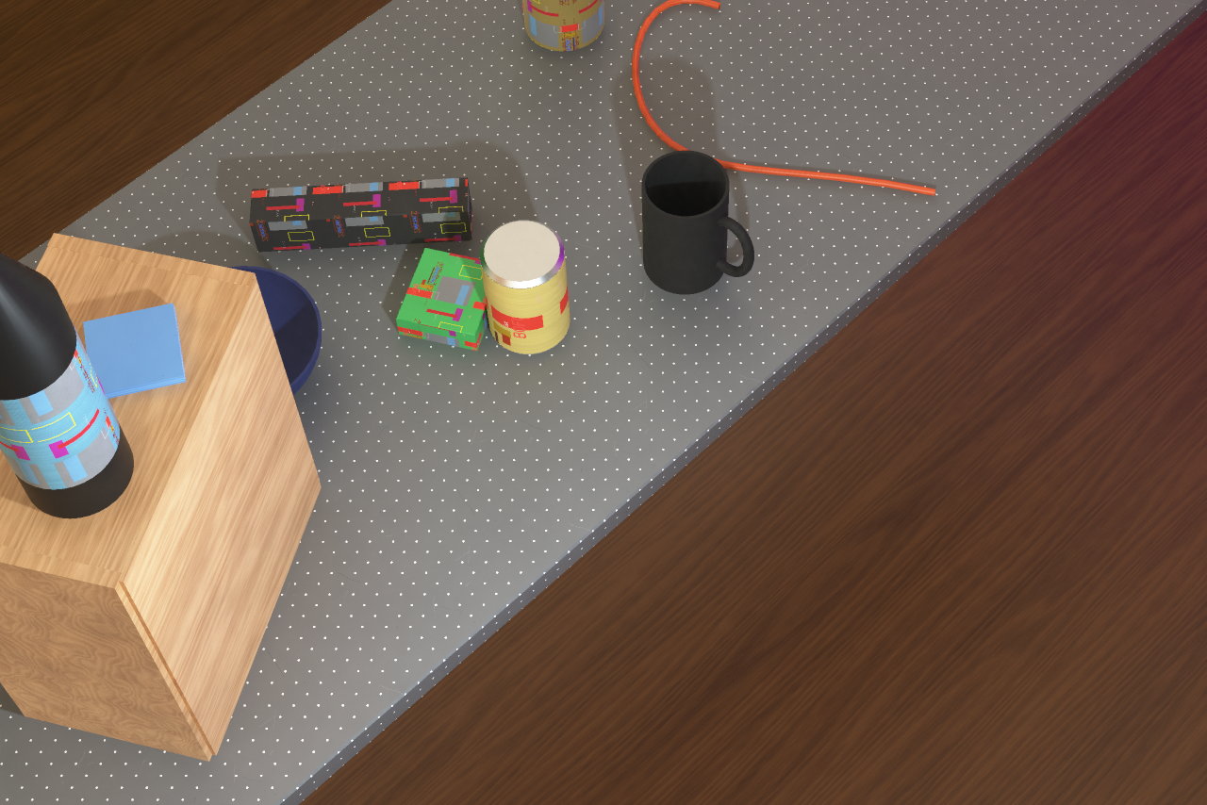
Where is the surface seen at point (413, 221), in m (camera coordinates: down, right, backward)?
(-0.169, -0.176, -1.762)

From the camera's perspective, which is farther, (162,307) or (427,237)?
(427,237)

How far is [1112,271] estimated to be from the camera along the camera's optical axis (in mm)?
2899

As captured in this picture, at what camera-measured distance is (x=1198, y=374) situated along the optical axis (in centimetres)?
279.4

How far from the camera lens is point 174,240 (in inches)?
70.99

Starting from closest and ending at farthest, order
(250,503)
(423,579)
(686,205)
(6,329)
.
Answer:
(6,329), (250,503), (423,579), (686,205)

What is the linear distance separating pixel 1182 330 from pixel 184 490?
1.902 meters

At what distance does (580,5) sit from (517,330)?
1.228ft

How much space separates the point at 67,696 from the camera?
1.474 metres

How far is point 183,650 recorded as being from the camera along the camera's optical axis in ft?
4.598

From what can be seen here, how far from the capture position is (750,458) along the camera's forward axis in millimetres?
2741

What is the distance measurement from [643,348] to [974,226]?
136.5 centimetres

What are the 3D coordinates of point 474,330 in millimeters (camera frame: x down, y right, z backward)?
(-65, -116, -1705)

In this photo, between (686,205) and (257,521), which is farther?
(686,205)

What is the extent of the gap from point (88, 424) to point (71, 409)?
0.027 meters

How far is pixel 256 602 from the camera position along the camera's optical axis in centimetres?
154.4

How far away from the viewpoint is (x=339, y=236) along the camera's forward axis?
5.829 ft

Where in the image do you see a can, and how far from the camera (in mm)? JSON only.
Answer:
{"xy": [525, 287], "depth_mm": 1629}
